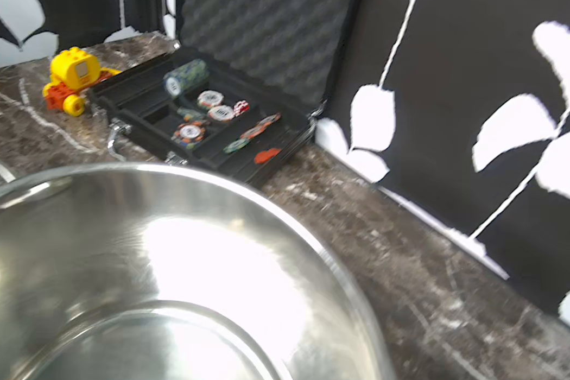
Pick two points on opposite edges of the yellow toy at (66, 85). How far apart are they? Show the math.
True size: about 9.8 cm
Opposite edges: (48, 106), (94, 56)
Size in the image = sqrt((94 - 48)^2 + (106 - 56)^2) = 68 px
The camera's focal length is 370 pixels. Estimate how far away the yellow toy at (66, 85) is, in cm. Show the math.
Distance = focal length * true size / size in the image = 370 * 9.8 / 68 = 53.3 cm
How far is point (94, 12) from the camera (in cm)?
71.9
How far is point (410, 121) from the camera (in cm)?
48.4
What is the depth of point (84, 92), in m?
0.535
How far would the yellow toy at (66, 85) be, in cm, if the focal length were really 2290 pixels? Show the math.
Distance = focal length * true size / size in the image = 2290 * 9.8 / 68 = 330.0 cm
